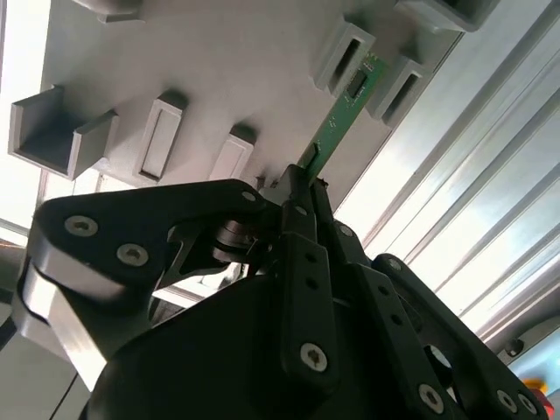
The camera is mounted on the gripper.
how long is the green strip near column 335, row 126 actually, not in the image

0.058 meters

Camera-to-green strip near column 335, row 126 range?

0.163 meters

